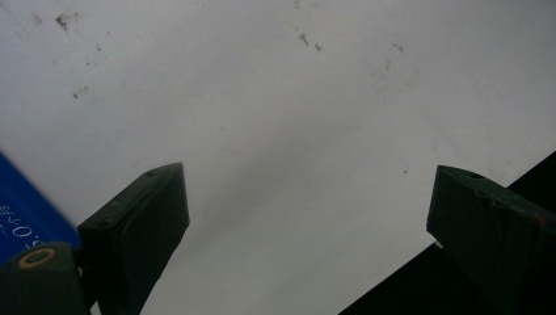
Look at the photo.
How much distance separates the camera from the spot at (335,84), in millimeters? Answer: About 178mm.
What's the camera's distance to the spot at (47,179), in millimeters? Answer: About 175mm.
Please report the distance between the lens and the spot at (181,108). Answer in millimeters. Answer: About 175mm.
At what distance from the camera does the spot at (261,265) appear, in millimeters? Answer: About 191mm.
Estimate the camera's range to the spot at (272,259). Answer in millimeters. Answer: About 191mm.
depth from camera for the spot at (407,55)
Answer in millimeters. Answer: About 178mm.
